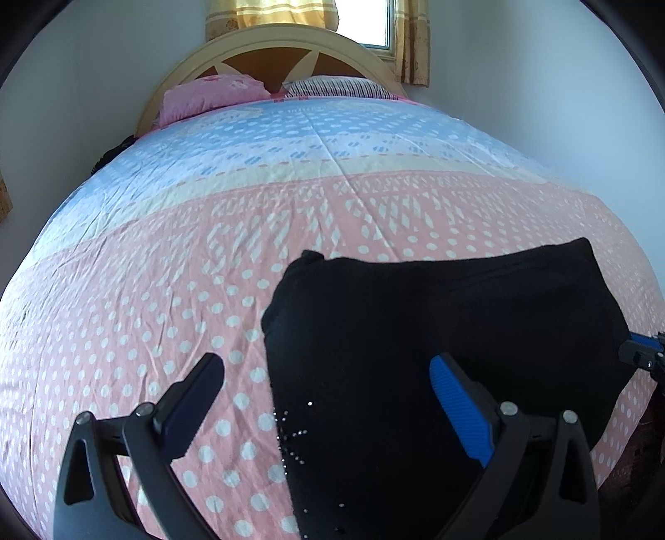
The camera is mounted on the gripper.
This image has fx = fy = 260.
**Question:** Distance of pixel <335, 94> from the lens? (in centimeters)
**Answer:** 110.2

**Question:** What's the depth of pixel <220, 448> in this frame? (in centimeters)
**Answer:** 10.7

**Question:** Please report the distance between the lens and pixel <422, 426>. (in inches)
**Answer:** 3.5

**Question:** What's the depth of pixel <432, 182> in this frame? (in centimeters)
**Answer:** 31.2

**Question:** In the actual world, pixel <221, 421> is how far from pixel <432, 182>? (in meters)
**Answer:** 0.358

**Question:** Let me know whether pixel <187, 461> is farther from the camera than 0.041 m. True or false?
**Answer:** true

